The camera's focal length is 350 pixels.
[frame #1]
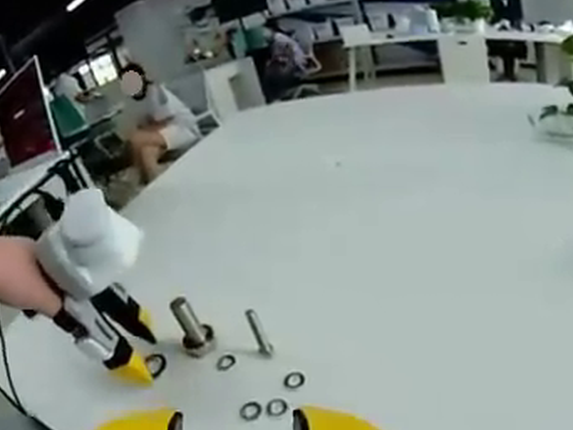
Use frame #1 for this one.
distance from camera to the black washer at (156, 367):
33.9 cm.
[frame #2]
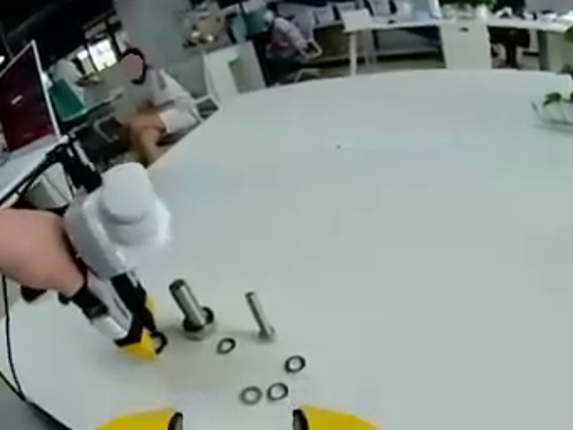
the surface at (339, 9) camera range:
436.7 cm.
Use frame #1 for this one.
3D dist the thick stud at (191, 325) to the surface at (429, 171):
45.2 cm.
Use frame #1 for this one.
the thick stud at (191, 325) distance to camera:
33.0 cm.
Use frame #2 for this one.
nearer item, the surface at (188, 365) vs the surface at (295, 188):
The surface at (188, 365).
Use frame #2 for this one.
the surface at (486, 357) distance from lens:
25.1 cm.
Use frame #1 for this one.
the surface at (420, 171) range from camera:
57.4 cm.
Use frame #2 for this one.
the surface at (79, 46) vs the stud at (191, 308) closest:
The stud at (191, 308).
